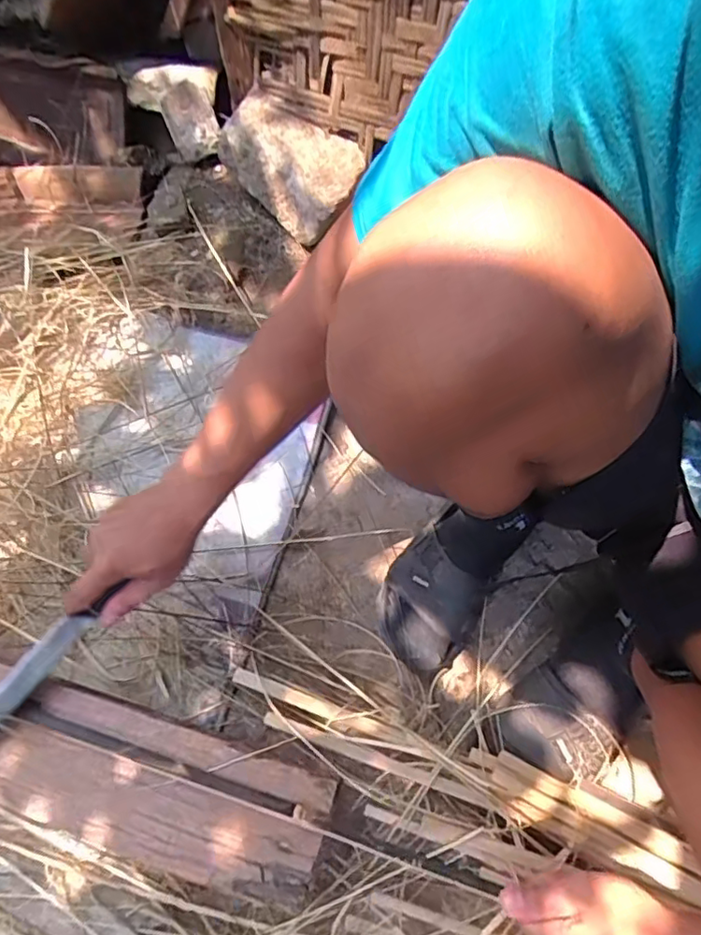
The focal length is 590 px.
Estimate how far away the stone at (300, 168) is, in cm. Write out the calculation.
Opposite edges: (224, 124), (342, 204)
Actual span: about 21.2 cm
Span in the image = sqrt((342 - 224)^2 + (204 - 124)^2) = 143 px
Depth = focal length * actual span / span in the image = 590 * 21.2 / 143 = 87.5 cm
